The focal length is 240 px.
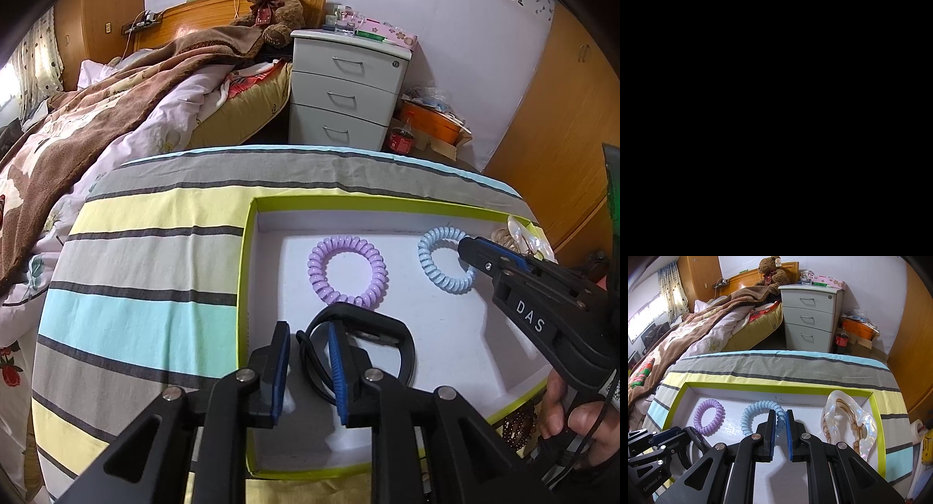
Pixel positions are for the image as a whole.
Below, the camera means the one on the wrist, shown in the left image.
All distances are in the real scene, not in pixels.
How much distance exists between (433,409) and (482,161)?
4.940 ft

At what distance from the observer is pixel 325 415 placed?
0.107m

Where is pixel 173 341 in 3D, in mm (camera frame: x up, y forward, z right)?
(-52, 120, -82)

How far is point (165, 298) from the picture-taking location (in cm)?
13.4

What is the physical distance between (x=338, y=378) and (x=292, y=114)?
3.212ft

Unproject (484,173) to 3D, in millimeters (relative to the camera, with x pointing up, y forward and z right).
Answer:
(467, 1084, 1002)

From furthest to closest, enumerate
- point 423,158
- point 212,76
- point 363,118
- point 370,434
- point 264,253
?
point 423,158 → point 363,118 → point 212,76 → point 264,253 → point 370,434

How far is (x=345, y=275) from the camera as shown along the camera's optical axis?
0.507 ft

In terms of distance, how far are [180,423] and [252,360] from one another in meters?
0.040

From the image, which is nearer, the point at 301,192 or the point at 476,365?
the point at 476,365

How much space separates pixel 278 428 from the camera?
10.0cm

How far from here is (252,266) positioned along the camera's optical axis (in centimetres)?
13.4

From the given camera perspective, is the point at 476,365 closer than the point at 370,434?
No

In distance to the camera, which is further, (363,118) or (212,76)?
(363,118)

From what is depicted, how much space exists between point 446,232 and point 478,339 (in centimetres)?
8.9

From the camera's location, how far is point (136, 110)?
416 millimetres

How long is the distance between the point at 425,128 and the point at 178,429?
3.855ft

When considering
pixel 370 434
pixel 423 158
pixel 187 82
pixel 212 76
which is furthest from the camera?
pixel 423 158

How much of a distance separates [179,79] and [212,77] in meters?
0.118

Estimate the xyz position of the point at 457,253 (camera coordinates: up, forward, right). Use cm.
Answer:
(0.0, 17.6, 12.3)

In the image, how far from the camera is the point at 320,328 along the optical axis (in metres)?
0.134

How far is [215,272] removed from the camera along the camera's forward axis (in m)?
0.148

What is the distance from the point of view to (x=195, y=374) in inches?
4.39
